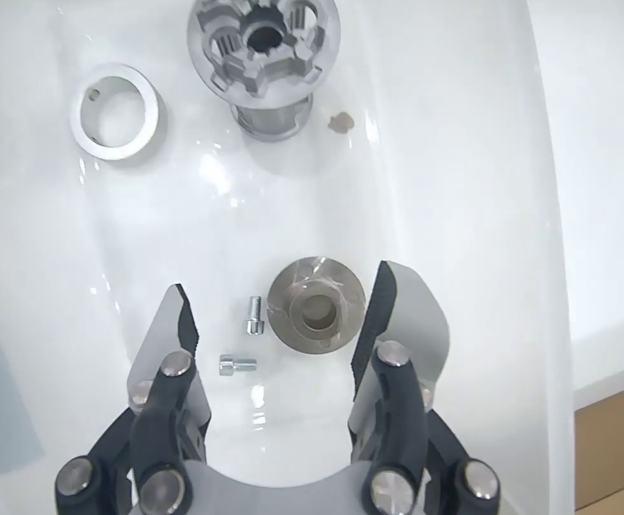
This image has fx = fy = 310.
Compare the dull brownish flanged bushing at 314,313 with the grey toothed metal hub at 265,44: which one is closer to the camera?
The grey toothed metal hub.
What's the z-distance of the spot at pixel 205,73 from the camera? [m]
Around 0.117 m.
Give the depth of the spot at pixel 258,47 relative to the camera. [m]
Around 0.119 m.
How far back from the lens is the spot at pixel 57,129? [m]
Around 0.165 m.
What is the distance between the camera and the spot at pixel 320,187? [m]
Around 0.177 m.
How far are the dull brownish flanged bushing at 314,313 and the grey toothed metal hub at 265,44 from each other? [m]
Around 0.129 m.
